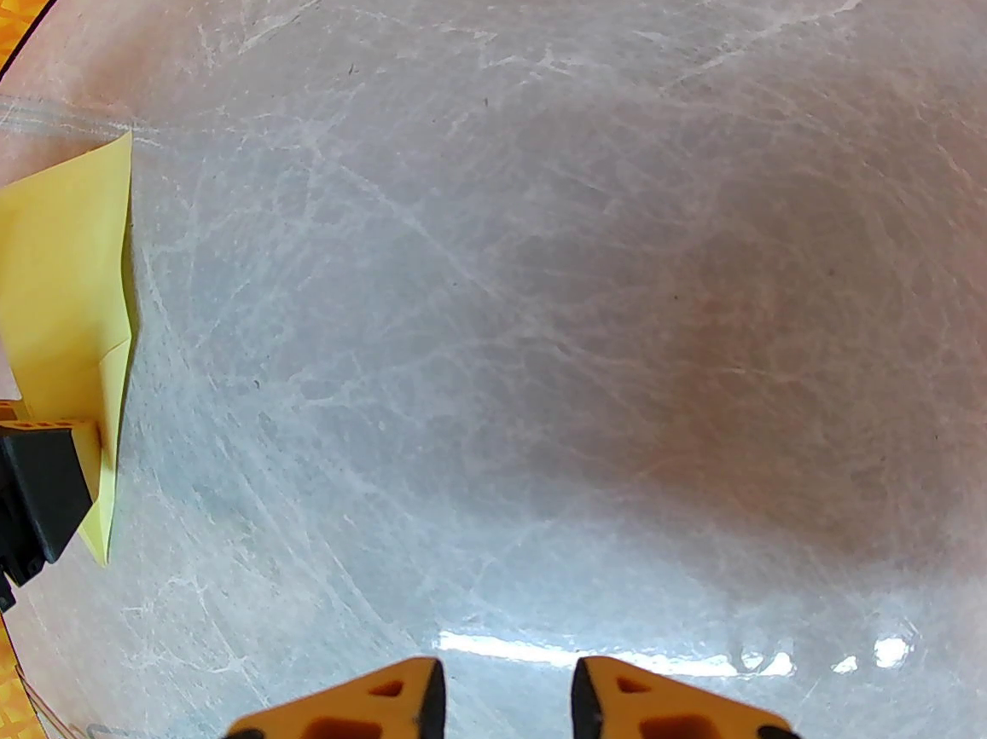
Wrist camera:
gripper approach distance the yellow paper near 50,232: 0.152 metres
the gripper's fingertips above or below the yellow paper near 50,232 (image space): below
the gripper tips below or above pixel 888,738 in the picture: above
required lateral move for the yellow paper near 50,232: left
